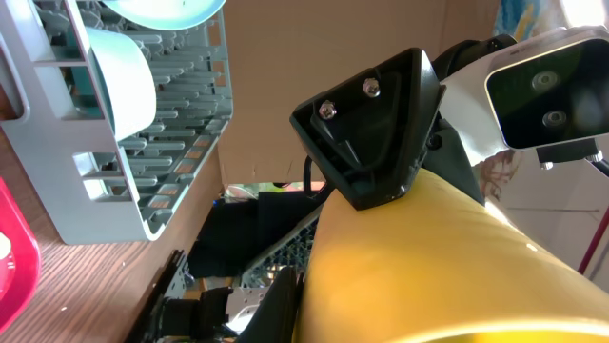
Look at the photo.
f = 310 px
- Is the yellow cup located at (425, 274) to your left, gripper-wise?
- No
